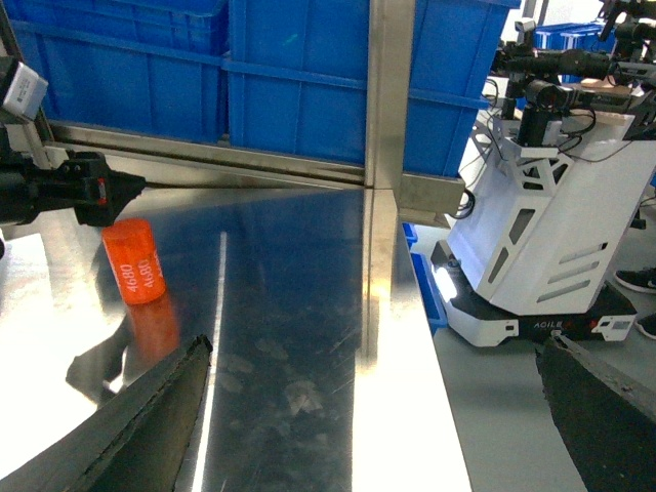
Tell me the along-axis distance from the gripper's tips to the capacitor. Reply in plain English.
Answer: Looks like 28.3 cm.
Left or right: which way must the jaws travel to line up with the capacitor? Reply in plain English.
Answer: Confirmed: left.
